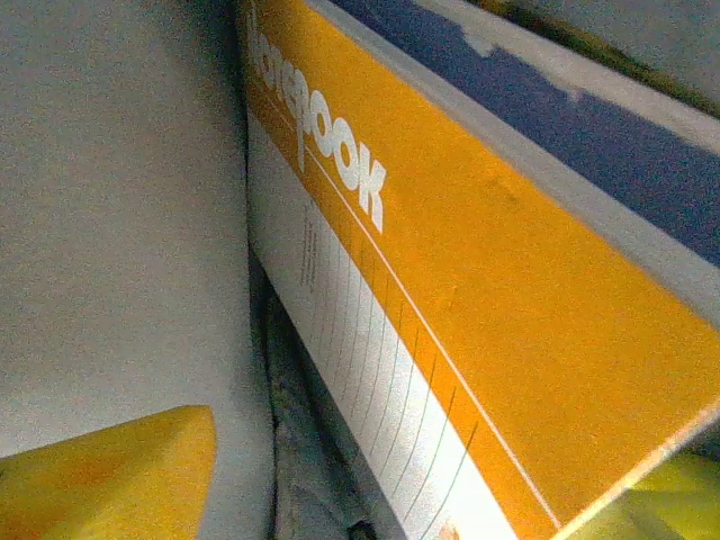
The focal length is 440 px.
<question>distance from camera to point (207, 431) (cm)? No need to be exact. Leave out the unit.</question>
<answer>9</answer>
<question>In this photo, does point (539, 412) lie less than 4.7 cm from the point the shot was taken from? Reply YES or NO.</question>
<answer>NO</answer>
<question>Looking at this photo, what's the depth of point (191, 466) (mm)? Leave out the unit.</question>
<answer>83</answer>
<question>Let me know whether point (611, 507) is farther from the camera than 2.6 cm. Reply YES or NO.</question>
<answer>YES</answer>
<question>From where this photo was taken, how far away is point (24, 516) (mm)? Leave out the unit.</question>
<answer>58</answer>
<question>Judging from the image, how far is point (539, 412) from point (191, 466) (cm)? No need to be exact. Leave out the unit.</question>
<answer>6</answer>
